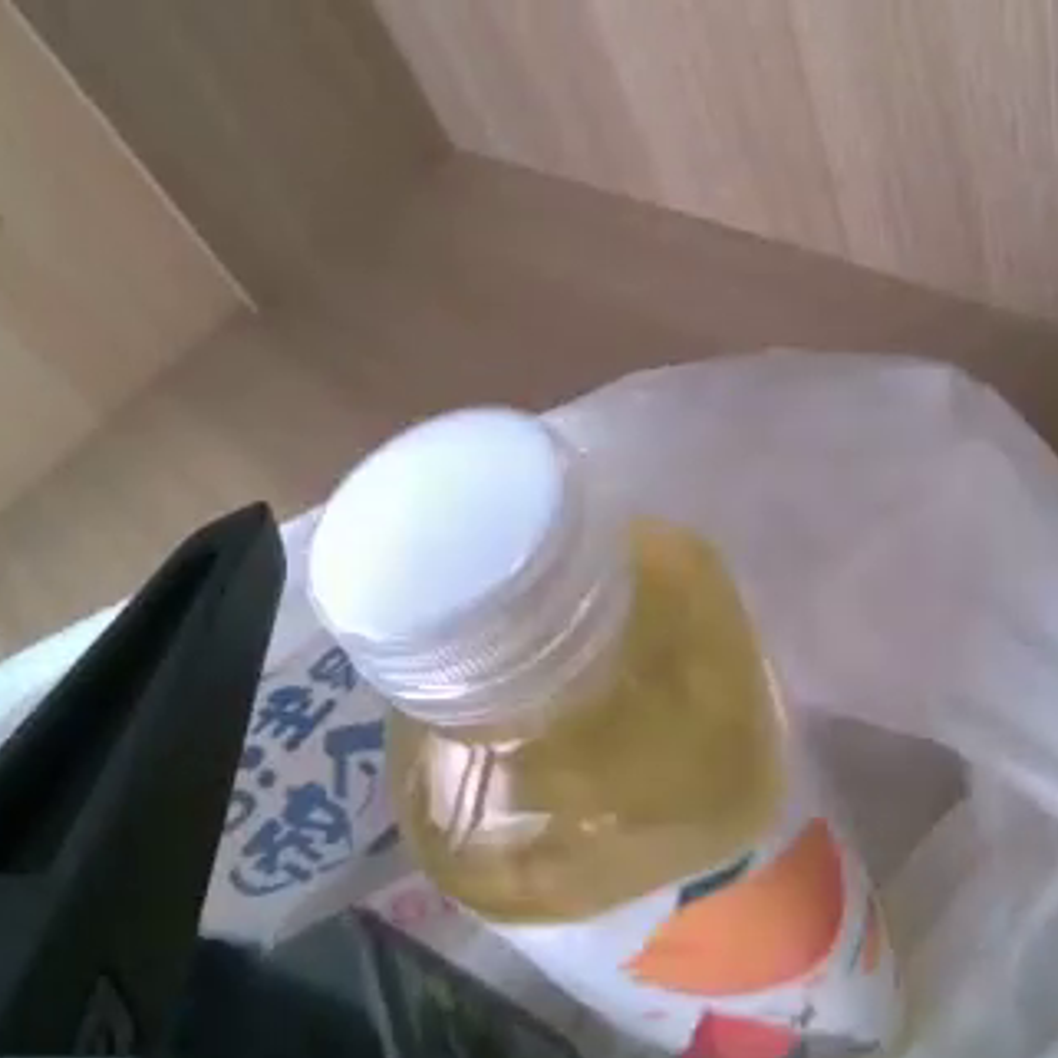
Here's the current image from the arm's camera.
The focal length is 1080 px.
A gripper closing on the white cap located at [466, 548] needs an opening of about 0.04 m.
The bottle located at [604, 789] is at a depth of 0.15 m.
